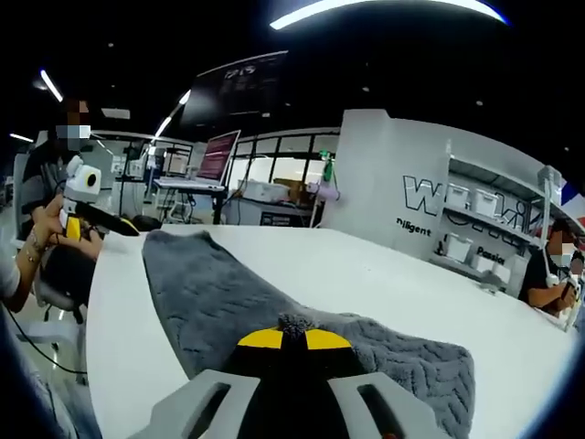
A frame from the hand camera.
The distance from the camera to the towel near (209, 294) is 22 cm.
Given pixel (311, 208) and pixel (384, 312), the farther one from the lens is pixel (311, 208).
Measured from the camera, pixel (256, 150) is 487 cm away.
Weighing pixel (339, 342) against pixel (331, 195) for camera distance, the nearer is pixel (339, 342).
